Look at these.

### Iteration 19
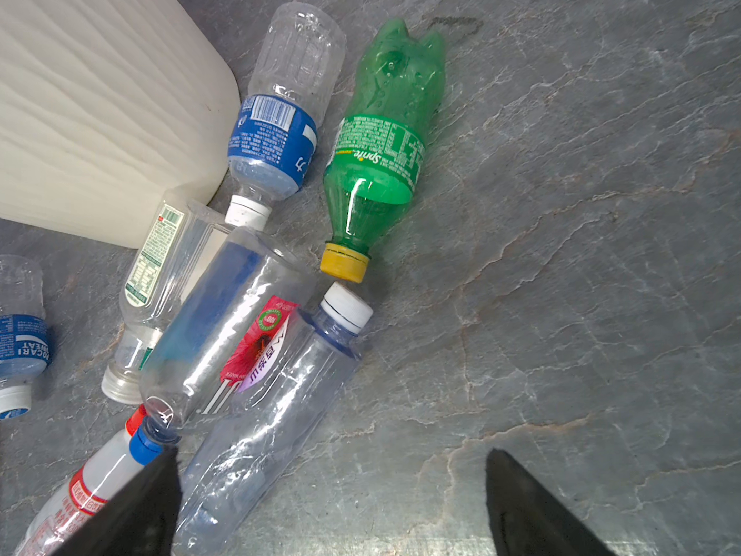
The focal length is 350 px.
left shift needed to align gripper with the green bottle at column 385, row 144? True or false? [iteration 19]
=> False

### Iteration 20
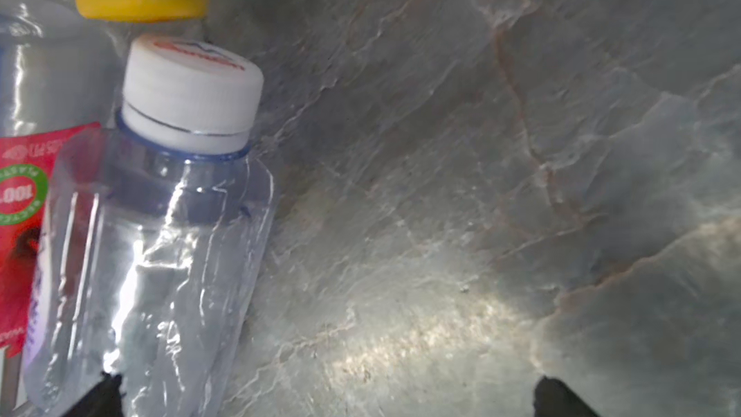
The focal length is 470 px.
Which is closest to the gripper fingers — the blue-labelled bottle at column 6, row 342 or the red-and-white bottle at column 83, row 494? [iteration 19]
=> The red-and-white bottle
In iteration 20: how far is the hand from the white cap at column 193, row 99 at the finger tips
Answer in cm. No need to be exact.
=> Roughly 7 cm
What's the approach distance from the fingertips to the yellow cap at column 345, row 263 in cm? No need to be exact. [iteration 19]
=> Roughly 14 cm
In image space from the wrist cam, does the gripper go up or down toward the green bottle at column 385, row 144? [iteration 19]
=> Up
